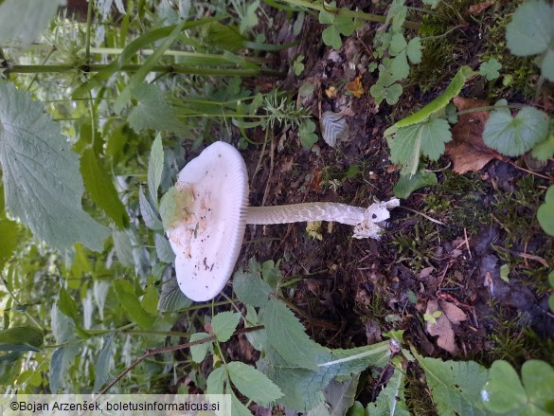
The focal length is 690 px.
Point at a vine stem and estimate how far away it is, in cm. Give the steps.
Position in the image: (170, 350)
Endpoints: (98, 393), (261, 325)
Apparent span = √((261 - 98)² + (393 - 325)²) = 177 px
Physical span ≈ 10.9 cm
Depth = focal length × physical span / apparent span = 690 × 10.9 / 177 = 42.5 cm
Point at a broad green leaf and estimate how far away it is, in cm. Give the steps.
Position in the image: (436, 101)
Endpoints: (385, 135), (473, 72)
Apparent span = √((473 - 385)² + (135 - 72)²) = 108 px
Physical span ≈ 5.4 cm
Depth = focal length × physical span / apparent span = 690 × 5.4 / 108 = 34.5 cm
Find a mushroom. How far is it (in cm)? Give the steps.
Position in the image: (230, 215)
Endpoints: (168, 226), (397, 200)
Apparent span = √((397 - 168)² + (226 - 200)²) = 230 px
Physical span ≈ 13.3 cm
Depth = focal length × physical span / apparent span = 690 × 13.3 / 230 = 39.9 cm
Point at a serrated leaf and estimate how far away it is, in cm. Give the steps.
Position in the image: (102, 189)
Endpoints: (82, 153), (124, 227)
Apparent span = √((124 - 82)² + (227 - 153)²) = 85 px
Physical span ≈ 6.0 cm
Depth = focal length × physical span / apparent span = 690 × 6.0 / 85 = 48.7 cm
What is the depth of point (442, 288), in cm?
36.9
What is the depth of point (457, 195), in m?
0.368
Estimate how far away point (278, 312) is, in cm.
38.9
